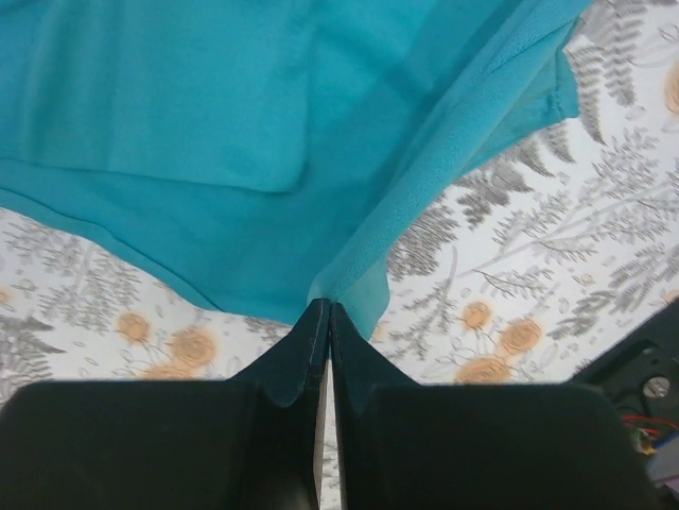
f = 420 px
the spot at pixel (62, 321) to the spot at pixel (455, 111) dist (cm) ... 25.9
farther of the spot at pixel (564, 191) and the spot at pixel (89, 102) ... spot at pixel (564, 191)
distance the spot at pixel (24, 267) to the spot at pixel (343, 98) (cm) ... 20.6
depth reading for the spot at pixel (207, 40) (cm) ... 18.7
